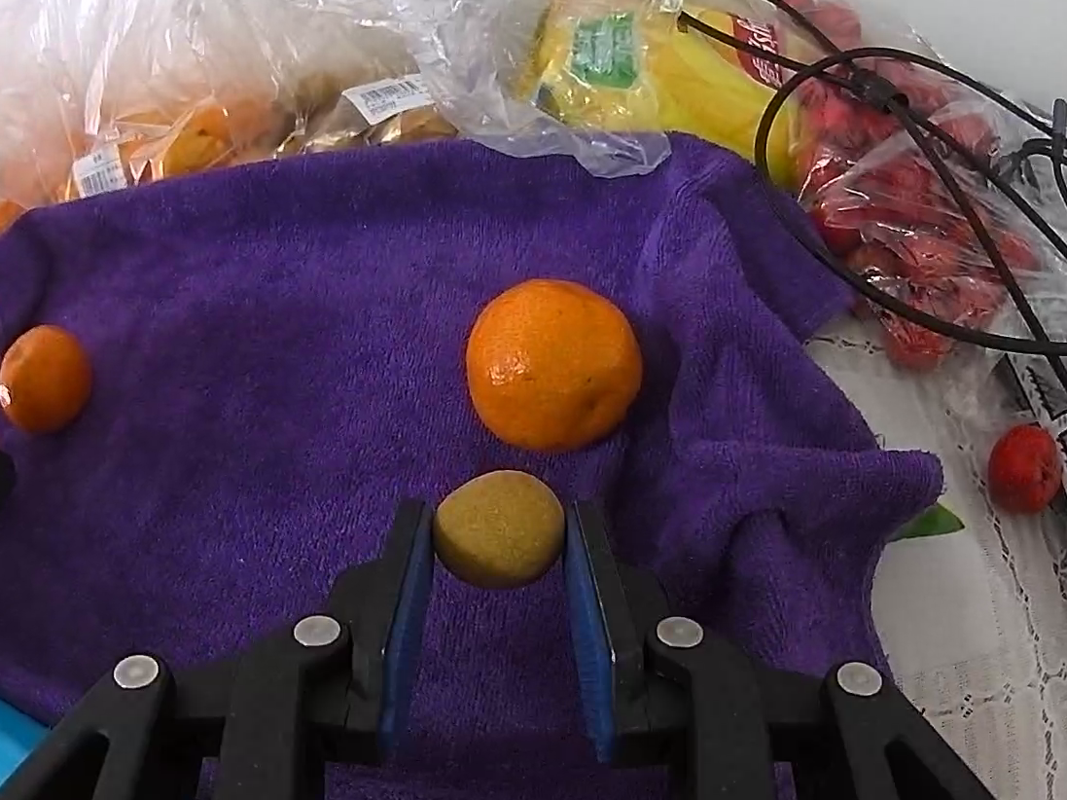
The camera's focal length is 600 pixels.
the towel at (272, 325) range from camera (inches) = 8.0
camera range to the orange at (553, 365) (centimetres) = 13.9
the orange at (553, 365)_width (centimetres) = 4.3
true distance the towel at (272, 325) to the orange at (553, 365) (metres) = 0.115
